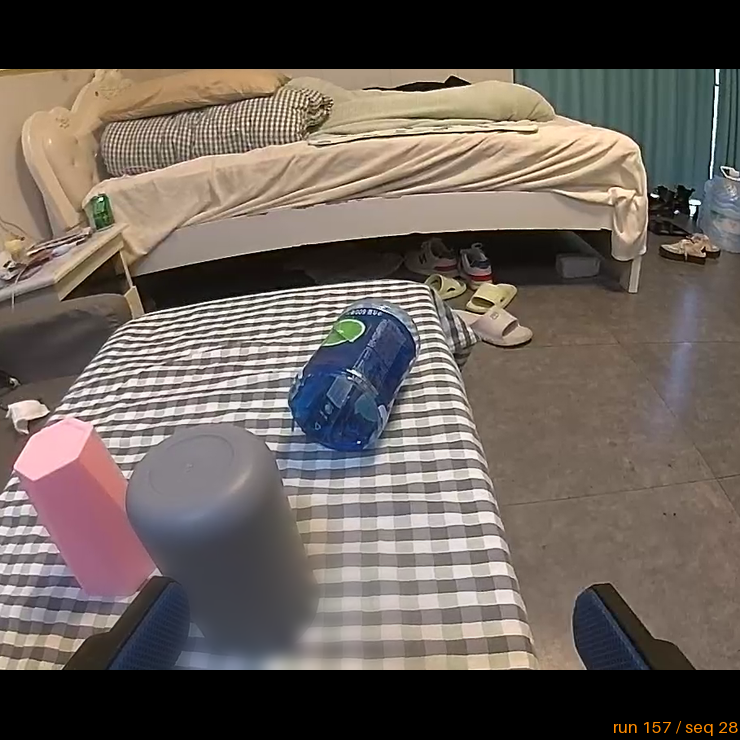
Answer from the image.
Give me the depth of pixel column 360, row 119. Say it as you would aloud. one thousand nine hundred forty-five millimetres
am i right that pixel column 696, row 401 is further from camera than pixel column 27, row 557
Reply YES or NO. YES
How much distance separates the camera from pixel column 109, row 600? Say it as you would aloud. two hundred fifty-six millimetres
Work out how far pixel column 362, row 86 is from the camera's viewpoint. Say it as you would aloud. two thousand seven hundred eighty-one millimetres
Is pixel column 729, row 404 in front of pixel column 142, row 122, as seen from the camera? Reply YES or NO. YES
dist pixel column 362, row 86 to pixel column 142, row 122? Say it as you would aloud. one thousand five hundred eighty-seven millimetres
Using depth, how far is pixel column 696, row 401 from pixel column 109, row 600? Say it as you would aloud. one thousand three hundred ninety-nine millimetres
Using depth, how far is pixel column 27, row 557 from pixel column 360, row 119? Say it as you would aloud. two thousand fifty-five millimetres
